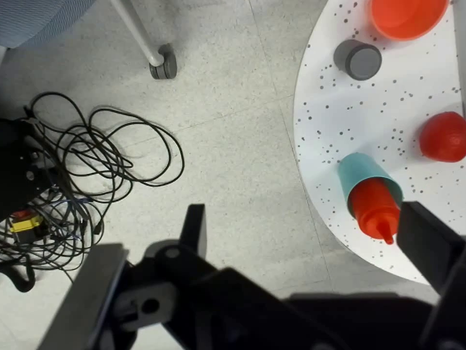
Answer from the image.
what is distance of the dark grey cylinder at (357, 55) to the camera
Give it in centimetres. 27.3
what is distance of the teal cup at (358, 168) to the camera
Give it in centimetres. 33.0
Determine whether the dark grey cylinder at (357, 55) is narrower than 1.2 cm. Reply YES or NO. NO
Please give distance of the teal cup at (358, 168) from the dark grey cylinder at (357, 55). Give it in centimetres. 10.5
